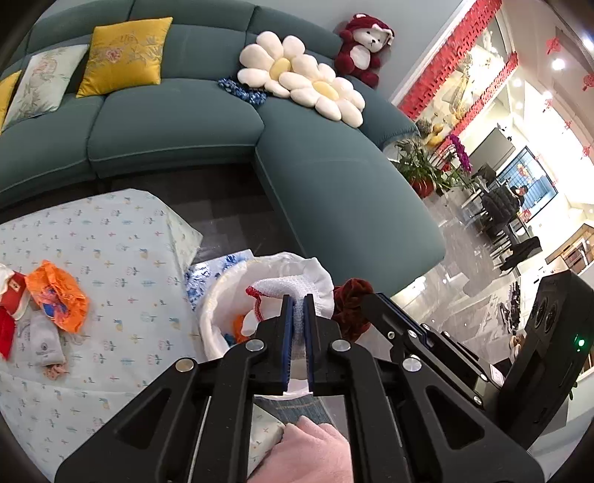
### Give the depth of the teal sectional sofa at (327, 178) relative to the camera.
29.2 inches.

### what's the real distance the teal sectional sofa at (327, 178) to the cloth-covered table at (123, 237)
24.5 inches.

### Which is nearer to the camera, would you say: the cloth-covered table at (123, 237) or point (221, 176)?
The cloth-covered table at (123, 237).

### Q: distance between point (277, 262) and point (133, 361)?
12.0 inches.

